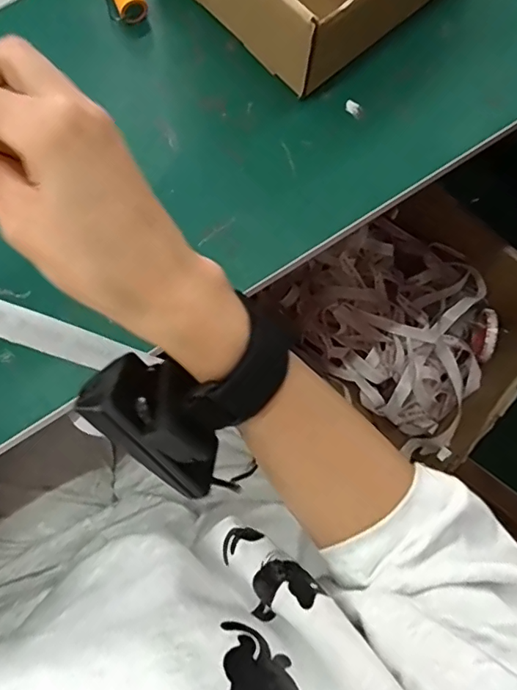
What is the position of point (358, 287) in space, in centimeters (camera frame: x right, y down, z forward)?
(15.2, -9.7, 78.0)

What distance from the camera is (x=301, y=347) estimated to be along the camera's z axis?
81.6 cm

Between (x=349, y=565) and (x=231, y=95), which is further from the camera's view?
(x=231, y=95)

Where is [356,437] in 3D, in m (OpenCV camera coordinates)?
(0.049, 0.044, 0.271)

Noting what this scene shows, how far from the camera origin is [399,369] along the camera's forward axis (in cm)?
77.7

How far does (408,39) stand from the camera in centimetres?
35.5

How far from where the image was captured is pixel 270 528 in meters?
0.447

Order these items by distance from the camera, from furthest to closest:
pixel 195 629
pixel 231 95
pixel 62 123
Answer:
pixel 231 95, pixel 195 629, pixel 62 123

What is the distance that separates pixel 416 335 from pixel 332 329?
12.5 centimetres

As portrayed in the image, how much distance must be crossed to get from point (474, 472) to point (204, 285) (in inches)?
32.28

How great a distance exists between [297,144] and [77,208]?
8.71 inches

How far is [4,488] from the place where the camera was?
1.485 feet

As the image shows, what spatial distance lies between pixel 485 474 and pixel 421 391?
0.739 feet

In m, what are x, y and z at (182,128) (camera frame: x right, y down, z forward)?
(-0.055, -0.158, 0.337)

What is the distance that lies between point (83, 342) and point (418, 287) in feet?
2.314

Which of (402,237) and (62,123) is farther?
(402,237)

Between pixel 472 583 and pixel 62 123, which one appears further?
pixel 472 583

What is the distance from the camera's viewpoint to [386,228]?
0.871 m

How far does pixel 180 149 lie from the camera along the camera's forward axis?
1.099 feet

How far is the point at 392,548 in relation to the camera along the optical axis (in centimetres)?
25.9

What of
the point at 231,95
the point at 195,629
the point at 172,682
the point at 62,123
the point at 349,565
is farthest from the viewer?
the point at 231,95

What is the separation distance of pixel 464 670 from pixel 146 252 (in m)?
0.183

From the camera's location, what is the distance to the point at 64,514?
0.458 meters
